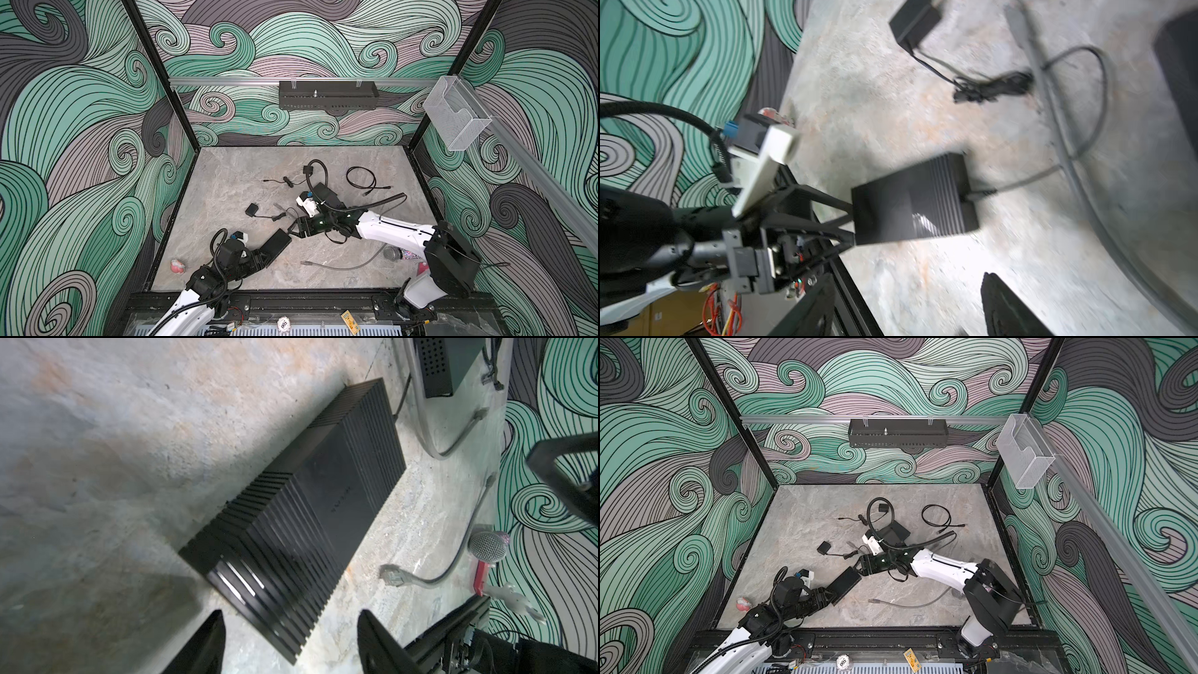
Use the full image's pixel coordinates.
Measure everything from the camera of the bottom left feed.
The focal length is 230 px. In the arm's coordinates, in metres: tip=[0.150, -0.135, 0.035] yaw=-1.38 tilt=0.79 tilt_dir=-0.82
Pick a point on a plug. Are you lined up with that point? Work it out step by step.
Plug: pixel (393, 576)
Going straight down, the gripper lands at: (280, 615)
Offset right in the picture ≈ 0.140 m
Offset up in the picture ≈ -0.031 m, ignoring height (the point only appears above the landing spot because of the viewpoint)
Picture right, in the arm's axes = (cos(yaw), sin(yaw)) = (cos(-1.38), sin(-1.38)) = (0.190, -0.982)
Picture up, in the arm's axes = (-sin(yaw), cos(yaw)) = (0.982, 0.190)
Move = offset right · picture right + offset up · picture up = 0.140 · (0.190, -0.982) + (-0.031) · (0.982, 0.190) = (-0.004, -0.143) m
Goal = tip + move = (0.150, -0.135) + (-0.004, -0.143) = (0.146, -0.278) m
Length of the move = √((-0.004)² + (-0.143)²) = 0.143 m
Lined up (within 0.02 m)? 0.143 ≥ 0.02, so no
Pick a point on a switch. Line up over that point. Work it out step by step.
Switch: pixel (326, 491)
Going straight down, the gripper lands at: (280, 615)
Offset right in the picture ≈ 0.028 m
Offset up in the picture ≈ 0.048 m
Picture right, in the arm's axes = (cos(yaw), sin(yaw)) = (cos(-1.38), sin(-1.38)) = (0.190, -0.982)
Picture up, in the arm's axes = (-sin(yaw), cos(yaw)) = (0.982, 0.190)
Move = offset right · picture right + offset up · picture up = 0.028 · (0.190, -0.982) + 0.048 · (0.982, 0.190) = (0.052, -0.018) m
Goal = tip + move = (0.150, -0.135) + (0.052, -0.018) = (0.202, -0.153) m
Length of the move = √(0.052² + (-0.018)²) = 0.055 m
Lined up to begin with (within 0.02 m)? 0.055 ≥ 0.02, so no
